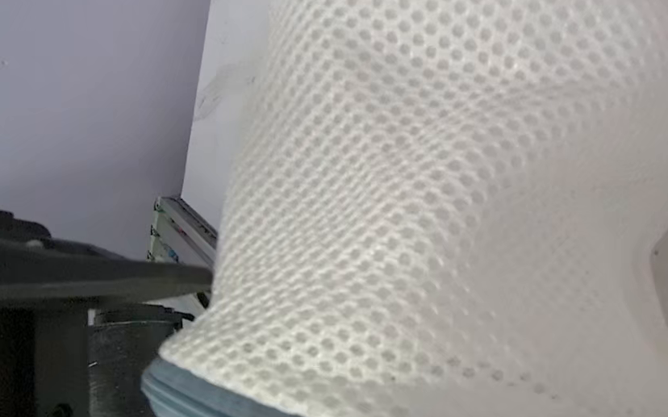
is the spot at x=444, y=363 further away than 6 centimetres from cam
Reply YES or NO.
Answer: YES.
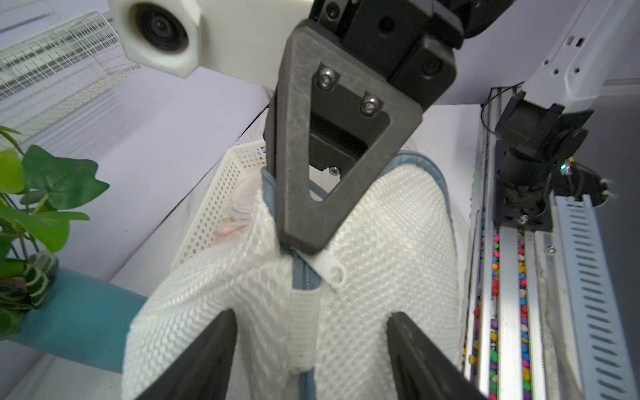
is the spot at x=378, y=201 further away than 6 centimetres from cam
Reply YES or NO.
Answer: YES.
